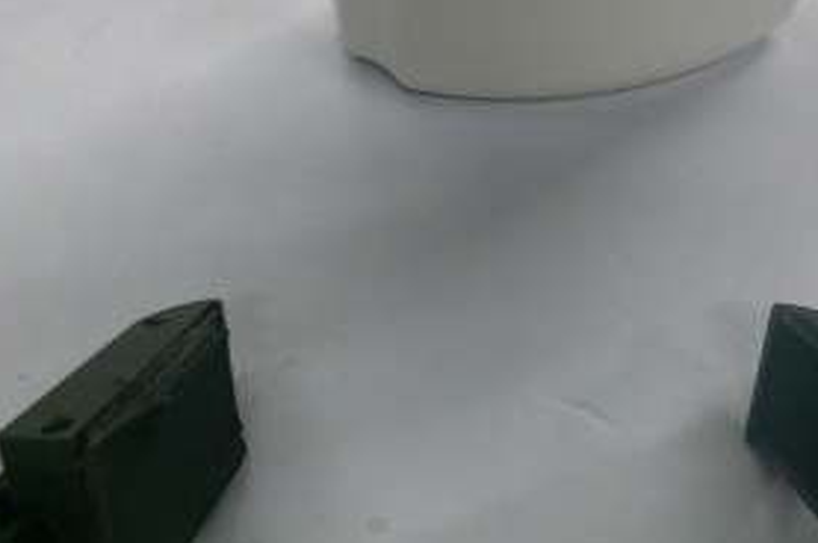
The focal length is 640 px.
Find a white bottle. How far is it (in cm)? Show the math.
Pixel: (462, 45)
Opposite edges: (346, 45), (745, 45)
Span in the image = 745 - 346 = 399 px
Physical span ≈ 8.6 cm
Depth = focal length * physical span / span in the image = 640 * 8.6 / 399 = 13.8 cm
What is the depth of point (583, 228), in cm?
12.1
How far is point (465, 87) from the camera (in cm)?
13.2
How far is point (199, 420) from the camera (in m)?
0.08
